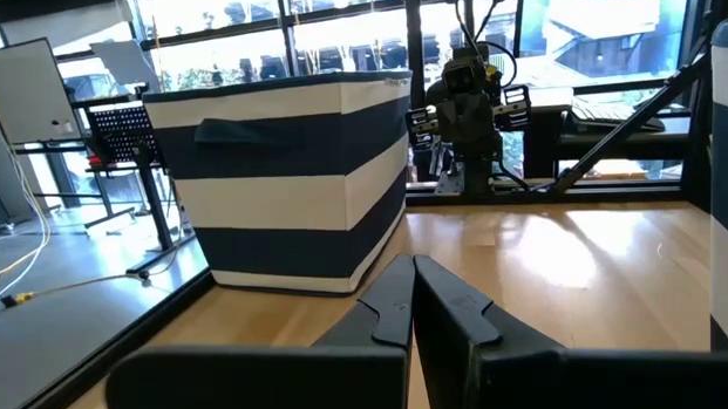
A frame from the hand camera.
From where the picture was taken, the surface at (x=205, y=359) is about 3.4 centimeters away.
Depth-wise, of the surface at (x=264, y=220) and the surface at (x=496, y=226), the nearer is the surface at (x=264, y=220).
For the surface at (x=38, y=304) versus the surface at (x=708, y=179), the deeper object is the surface at (x=38, y=304).
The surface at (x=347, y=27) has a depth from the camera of 335.5 centimeters.
